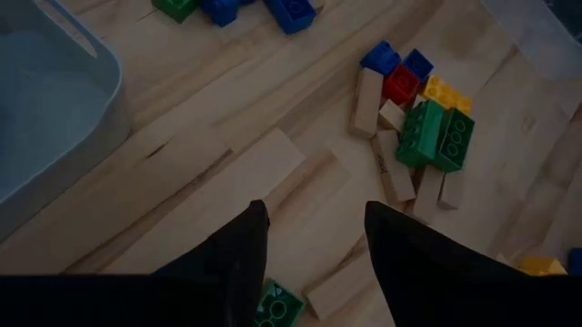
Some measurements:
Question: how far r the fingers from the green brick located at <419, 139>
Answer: 0.209 m.

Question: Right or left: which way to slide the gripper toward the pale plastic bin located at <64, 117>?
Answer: Left.

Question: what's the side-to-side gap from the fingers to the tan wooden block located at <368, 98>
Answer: 0.070 m right.

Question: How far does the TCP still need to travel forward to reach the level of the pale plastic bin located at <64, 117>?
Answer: 0.132 m.

